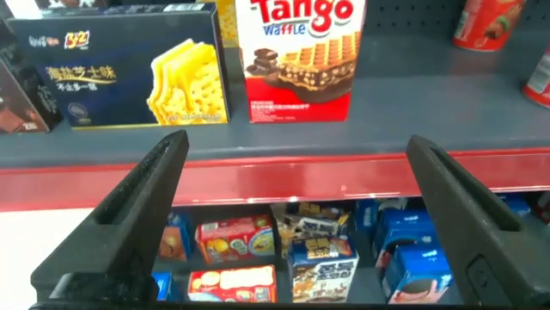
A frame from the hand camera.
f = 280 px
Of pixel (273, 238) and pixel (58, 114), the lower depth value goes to pixel (58, 114).
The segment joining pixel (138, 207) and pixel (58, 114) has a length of 29.9 cm.
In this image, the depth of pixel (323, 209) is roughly 52.9 cm.
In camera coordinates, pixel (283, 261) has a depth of 60.9 cm.
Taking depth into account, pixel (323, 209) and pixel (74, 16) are 45.0 cm apart.
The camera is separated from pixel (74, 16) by 21.8 cm.
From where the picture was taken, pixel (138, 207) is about 8.2 cm away.
